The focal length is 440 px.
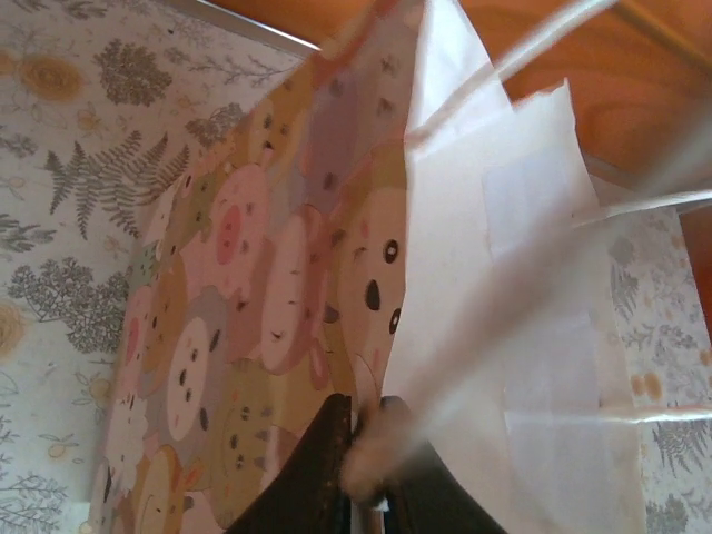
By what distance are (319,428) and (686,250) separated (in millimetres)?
935

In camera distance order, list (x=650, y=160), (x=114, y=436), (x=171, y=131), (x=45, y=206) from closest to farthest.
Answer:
(x=114, y=436), (x=45, y=206), (x=171, y=131), (x=650, y=160)

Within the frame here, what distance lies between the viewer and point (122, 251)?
1.062ft

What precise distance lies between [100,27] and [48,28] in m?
0.038

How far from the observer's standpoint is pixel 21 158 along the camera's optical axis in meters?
0.307

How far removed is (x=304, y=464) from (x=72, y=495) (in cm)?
29.4

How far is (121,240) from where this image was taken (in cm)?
32.5

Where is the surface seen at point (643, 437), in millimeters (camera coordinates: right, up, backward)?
(382, -229, -571)

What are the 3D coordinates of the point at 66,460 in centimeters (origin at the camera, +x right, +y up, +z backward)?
(-18.6, -12.4, -27.4)

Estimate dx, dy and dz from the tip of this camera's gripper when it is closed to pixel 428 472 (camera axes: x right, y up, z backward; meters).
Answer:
(0.008, 0.004, 0.036)

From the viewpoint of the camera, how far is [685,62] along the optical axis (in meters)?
0.541

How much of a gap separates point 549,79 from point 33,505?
66.6 cm

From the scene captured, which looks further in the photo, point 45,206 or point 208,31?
point 208,31

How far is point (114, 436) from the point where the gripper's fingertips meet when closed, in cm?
23.3

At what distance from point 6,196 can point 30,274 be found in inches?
2.27

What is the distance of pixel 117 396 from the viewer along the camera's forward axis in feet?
0.903

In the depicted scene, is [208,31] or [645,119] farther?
[645,119]

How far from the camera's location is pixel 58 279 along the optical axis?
29.8cm

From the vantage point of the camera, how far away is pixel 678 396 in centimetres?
63.8

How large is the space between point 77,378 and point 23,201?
0.130 metres

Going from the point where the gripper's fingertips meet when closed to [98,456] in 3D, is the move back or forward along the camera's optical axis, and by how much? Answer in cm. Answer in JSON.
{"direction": "forward", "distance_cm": 18.6}

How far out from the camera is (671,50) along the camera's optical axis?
52.2 centimetres

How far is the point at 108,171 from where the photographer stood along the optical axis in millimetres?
334

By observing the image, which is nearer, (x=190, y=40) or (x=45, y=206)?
(x=45, y=206)

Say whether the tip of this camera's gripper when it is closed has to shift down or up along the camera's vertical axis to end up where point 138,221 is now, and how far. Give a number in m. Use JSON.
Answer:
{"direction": "up", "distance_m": 0.067}

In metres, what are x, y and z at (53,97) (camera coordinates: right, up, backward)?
(-0.232, 0.129, -0.329)

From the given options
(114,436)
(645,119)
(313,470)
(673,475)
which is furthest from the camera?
(645,119)
